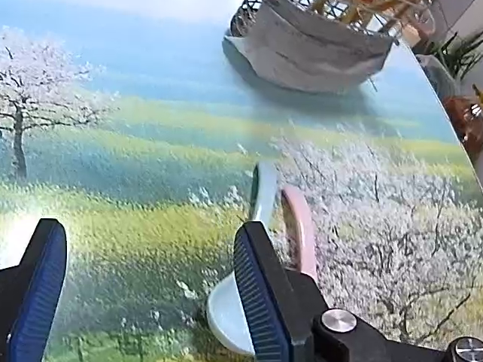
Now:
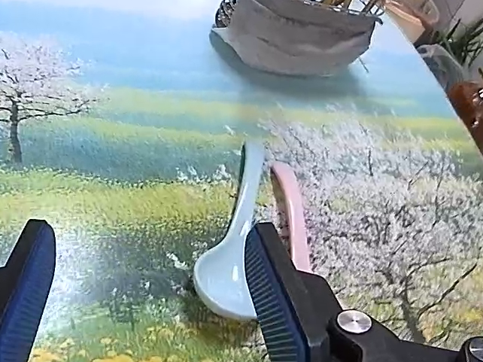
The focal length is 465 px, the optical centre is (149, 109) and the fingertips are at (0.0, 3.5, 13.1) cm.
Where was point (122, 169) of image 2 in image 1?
[132, 189]
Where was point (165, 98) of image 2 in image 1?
[177, 111]
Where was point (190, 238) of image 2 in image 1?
[201, 266]
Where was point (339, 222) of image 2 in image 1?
[346, 250]
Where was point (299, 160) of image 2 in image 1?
[309, 184]
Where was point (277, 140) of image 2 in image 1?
[288, 161]
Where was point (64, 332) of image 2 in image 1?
out of view
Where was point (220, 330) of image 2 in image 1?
out of view
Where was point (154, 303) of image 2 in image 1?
[163, 335]
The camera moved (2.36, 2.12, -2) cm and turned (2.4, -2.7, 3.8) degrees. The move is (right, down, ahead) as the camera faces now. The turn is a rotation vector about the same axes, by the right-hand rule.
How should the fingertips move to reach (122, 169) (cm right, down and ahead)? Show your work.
Match in image 1: (132, 189)
Lens distortion: small
Without the rotation = (132, 189) rotated by (-2.4, 2.7, -3.8) degrees = (160, 209)
Disparity in y = 209 - 169 = 40 px
Pixels from centre = 209 - 109 = 100 px
Depth = (focal length × move down - pixels from centre × move ahead) / disparity = (465 × 2.12 - 100 × (-2)) / 40 = (985.8 - (-200)) / 40 = 1185.8 / 40 = 29.6 cm
Right of the camera = (x - centre x) × depth / focal length = (122 - 149) × 29.6 / 465 = -1.7 cm
Down from the camera = (y - centre y) × depth / focal length = (169 - 109) × 29.6 / 465 = 3.8 cm
Offset = (right, down, depth) - fingertips = (-1.7, 3.8, 29.6) - (0.0, 3.5, 13.1) = (-1.7, 0.3, 16.5) cm
Would closing now pinch that exact spot? no
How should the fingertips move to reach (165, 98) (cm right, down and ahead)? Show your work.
Match in image 1: (177, 111)
Lens distortion: small
Without the rotation = (177, 111) rotated by (-2.4, 2.7, -3.8) degrees = (200, 128)
Disparity in x = 200 - 165 = 35 px
Pixels from centre = 200 - 149 = 51 px
Depth = (focal length × move right - pixels from centre × move ahead) / disparity = (465 × 2.36 - 51 × (-2)) / 35 = (1097.4 - (-102)) / 35 = 1199.4 / 35 = 34.3 cm
Right of the camera = (x - centre x) × depth / focal length = (165 - 149) × 34.3 / 465 = 1.2 cm
Down from the camera = (y - centre y) × depth / focal length = (98 - 109) × 34.3 / 465 = -0.8 cm
Offset = (right, down, depth) - fingertips = (1.2, -0.8, 34.3) - (0.0, 3.5, 13.1) = (1.2, -4.3, 21.2) cm
Would closing now pinch that exact spot? no
